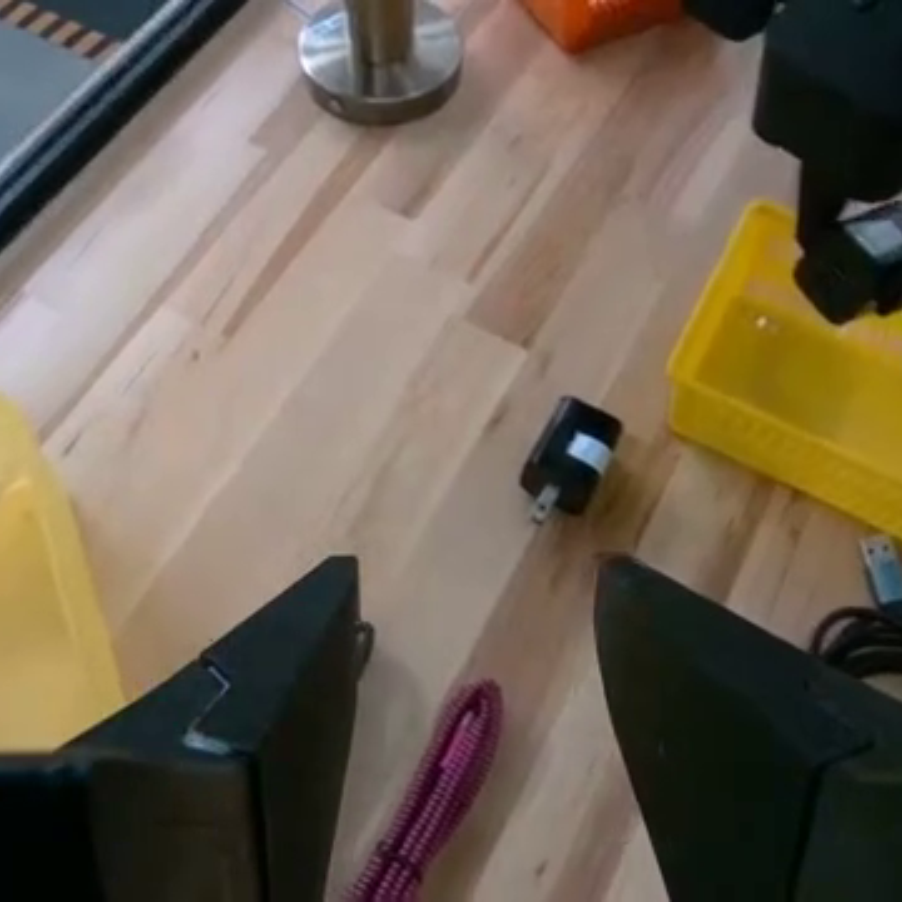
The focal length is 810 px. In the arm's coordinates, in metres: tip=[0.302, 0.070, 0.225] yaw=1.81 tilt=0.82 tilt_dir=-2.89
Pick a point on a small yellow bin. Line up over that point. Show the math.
Small yellow bin: pixel (805, 399)
Spot straight below the gripper: (451, 780)
Error right in the image ≈ 0.180 m
Error up in the image ≈ 0.178 m
Image right, in the arm's axes = (cos(yaw), sin(yaw)) = (cos(1.81), sin(1.81)) = (-0.237, 0.972)
Image up, in the arm's axes = (-sin(yaw), cos(yaw)) = (-0.972, -0.237)
Move = error right × image right + error up × image up = 0.180 × (-0.237, 0.972) + 0.178 × (-0.972, -0.237) = (-0.216, 0.133) m
Goal = tip + move = (0.302, 0.070) + (-0.216, 0.133) = (0.086, 0.203) m
Length of the move = √((-0.216)² + 0.133²) = 0.254 m
Already lined up (within 0.02 m)? 0.254 ≥ 0.02, so no
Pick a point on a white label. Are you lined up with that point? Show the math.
White label: pixel (590, 449)
Spot straight below the gripper: (451, 780)
Error right in the image ≈ 0.062 m
Error up in the image ≈ 0.133 m
Image right, in the arm's axes = (cos(yaw), sin(yaw)) = (cos(1.81), sin(1.81)) = (-0.237, 0.972)
Image up, in the arm's axes = (-sin(yaw), cos(yaw)) = (-0.972, -0.237)
Move = error right × image right + error up × image up = 0.062 × (-0.237, 0.972) + 0.133 × (-0.972, -0.237) = (-0.144, 0.029) m
Goal = tip + move = (0.302, 0.070) + (-0.144, 0.029) = (0.158, 0.099) m
Length of the move = √((-0.144)² + 0.029²) = 0.147 m
Lined up (within 0.02 m)? 0.147 ≥ 0.02, so no
